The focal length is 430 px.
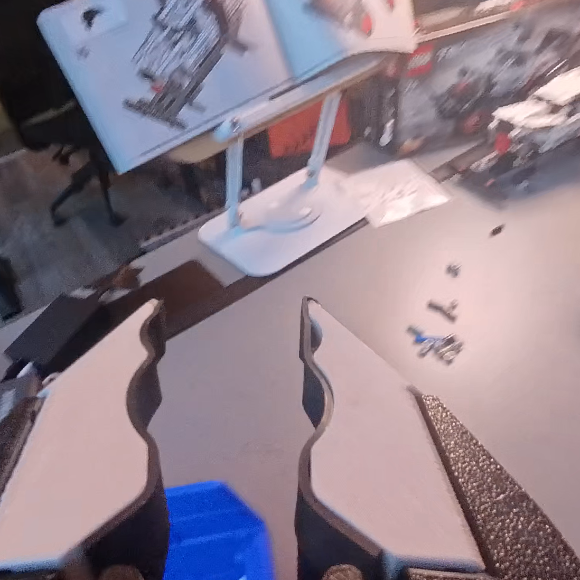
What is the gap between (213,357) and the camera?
0.422 meters

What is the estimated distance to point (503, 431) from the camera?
12.87 inches

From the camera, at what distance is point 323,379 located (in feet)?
0.327

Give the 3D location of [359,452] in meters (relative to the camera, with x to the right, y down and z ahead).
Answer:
(0.013, 0.032, 0.079)

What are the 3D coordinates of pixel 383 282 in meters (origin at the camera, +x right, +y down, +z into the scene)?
(0.096, -0.001, 0.475)

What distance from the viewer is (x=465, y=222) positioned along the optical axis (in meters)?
0.539

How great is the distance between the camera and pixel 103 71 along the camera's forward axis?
14.80 inches

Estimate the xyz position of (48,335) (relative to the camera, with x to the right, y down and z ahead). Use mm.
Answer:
(-268, 53, 441)

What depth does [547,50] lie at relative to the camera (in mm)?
627

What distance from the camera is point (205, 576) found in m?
0.256

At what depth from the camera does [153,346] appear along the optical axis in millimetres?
106

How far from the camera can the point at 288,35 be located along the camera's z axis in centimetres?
45.2
